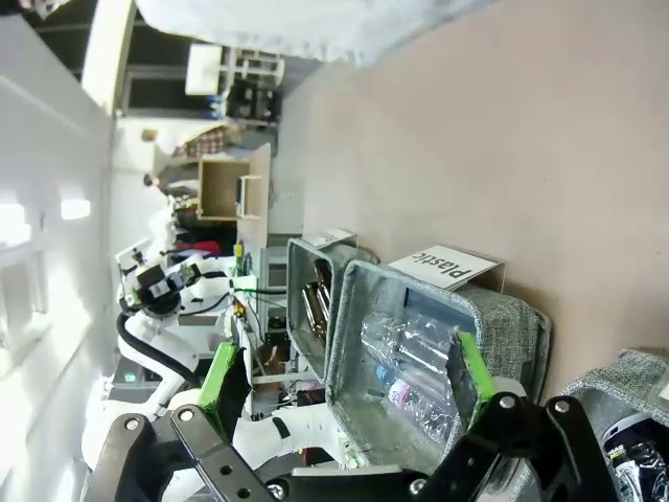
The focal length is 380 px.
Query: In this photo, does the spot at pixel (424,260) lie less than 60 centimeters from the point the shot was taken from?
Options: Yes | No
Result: Yes
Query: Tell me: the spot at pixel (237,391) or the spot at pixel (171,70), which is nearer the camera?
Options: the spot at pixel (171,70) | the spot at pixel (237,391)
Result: the spot at pixel (237,391)
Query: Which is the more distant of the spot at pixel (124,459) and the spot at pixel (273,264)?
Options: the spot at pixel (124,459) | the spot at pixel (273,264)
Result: the spot at pixel (273,264)
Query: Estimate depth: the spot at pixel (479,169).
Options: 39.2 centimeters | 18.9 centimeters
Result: 39.2 centimeters
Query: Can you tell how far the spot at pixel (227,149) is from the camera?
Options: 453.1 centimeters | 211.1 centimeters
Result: 453.1 centimeters
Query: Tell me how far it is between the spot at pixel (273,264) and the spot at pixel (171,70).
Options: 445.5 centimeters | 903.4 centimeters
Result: 445.5 centimeters
